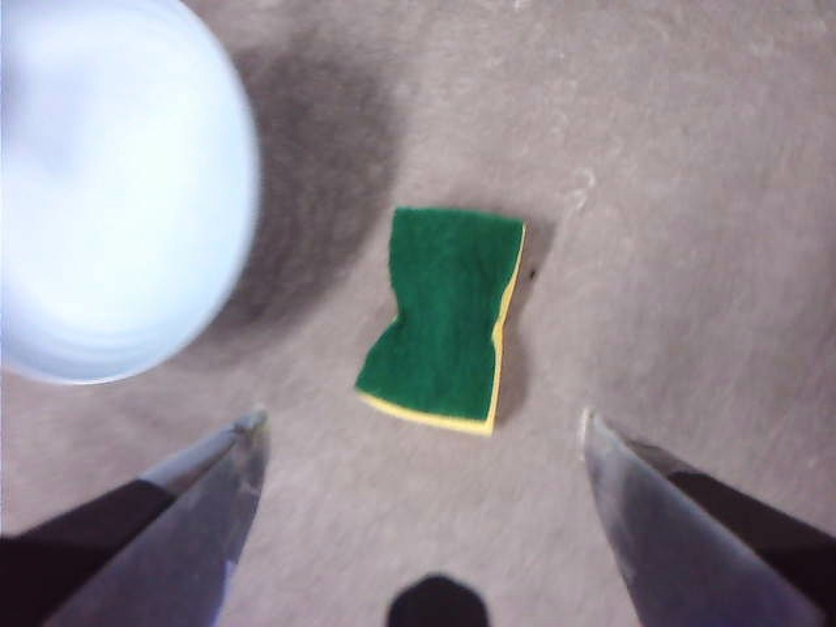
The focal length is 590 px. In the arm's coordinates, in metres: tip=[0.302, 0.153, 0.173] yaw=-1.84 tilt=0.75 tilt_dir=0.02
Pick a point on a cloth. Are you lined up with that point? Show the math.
Cloth: pixel (442, 318)
Where the gripper would land, going straight down: (511, 478)
Gap right in the picture ≈ -0.025 m
Gap up in the picture ≈ 0.069 m
Picture right, in the arm's axes = (cos(yaw), sin(yaw)) = (cos(-1.84), sin(-1.84)) = (-0.266, -0.964)
Picture up, in the arm's axes = (-sin(yaw), cos(yaw)) = (0.964, -0.266)
Move = gap right × picture right + gap up × picture up = -0.025 × (-0.266, -0.964) + 0.069 × (0.964, -0.266) = (0.073, 0.006) m
New position = tip + move = (0.302, 0.153) + (0.073, 0.006) = (0.375, 0.159) m
Distance to move = √(0.073² + 0.006²) = 0.073 m
Lined up (within 0.02 m)? 0.073 ≥ 0.02, so no
